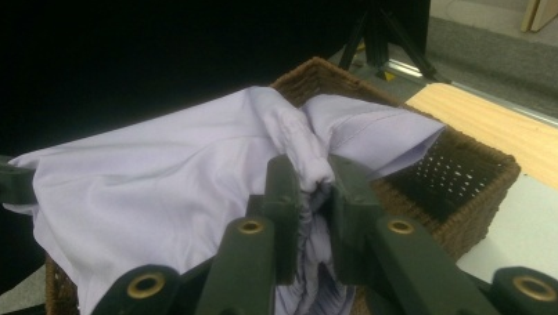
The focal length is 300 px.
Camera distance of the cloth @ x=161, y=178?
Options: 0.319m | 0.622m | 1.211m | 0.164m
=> 0.164m
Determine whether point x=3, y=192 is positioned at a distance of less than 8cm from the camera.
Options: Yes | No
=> No
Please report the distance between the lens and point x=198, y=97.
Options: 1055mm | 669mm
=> 1055mm
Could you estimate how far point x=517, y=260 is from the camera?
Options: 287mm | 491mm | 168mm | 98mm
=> 287mm
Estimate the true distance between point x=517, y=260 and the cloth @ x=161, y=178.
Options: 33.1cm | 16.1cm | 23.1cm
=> 33.1cm
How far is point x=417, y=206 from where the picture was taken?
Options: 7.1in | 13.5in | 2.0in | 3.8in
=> 13.5in
